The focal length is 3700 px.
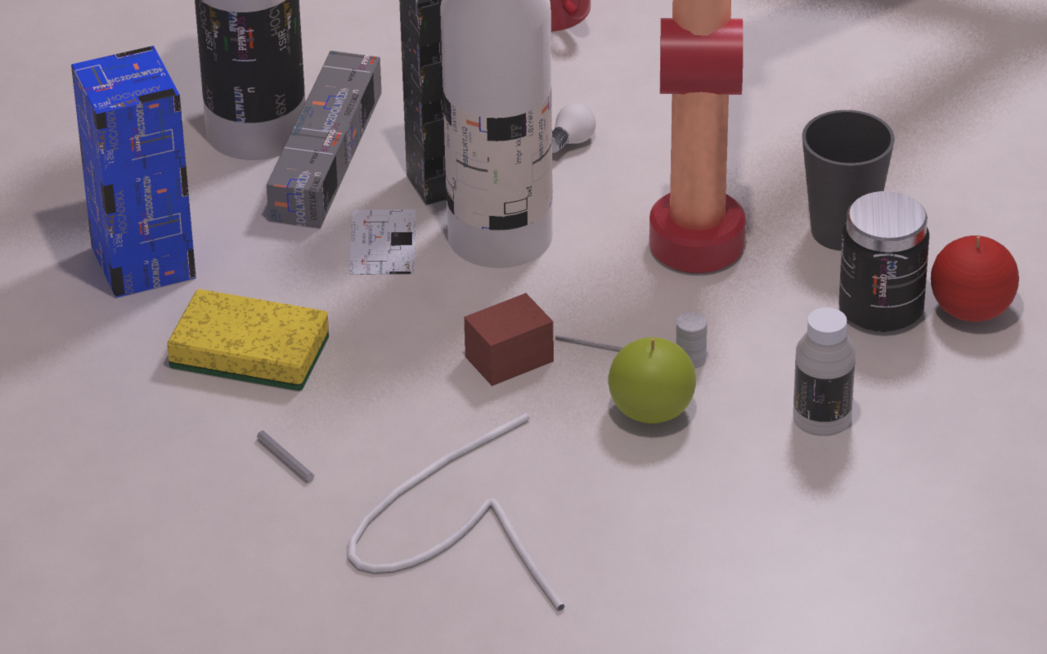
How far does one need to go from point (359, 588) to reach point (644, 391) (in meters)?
0.280

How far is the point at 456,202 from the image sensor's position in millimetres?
3048

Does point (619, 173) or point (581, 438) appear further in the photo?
point (619, 173)

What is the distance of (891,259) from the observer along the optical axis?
9.665 ft

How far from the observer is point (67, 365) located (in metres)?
2.981

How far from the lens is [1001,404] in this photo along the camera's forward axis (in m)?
2.930

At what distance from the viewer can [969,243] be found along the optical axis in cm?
298.3

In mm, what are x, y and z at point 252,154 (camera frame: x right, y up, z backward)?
(-233, 148, -3184)

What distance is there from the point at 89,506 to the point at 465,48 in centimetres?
46.8

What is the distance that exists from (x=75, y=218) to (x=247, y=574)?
46.8 cm

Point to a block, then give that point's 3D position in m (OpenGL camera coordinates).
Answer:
(509,339), at (-0.011, -0.010, -2.935)

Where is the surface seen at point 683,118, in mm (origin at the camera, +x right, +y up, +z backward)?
(129, 168, -2982)

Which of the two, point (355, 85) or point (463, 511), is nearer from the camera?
point (463, 511)

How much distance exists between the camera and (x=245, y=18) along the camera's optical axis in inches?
121.72

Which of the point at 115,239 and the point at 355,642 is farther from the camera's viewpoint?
the point at 115,239

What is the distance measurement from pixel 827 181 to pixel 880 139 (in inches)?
2.62

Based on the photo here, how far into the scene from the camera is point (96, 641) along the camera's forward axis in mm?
2739

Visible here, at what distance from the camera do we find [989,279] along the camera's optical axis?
296.5 centimetres

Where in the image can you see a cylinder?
(693, 336)
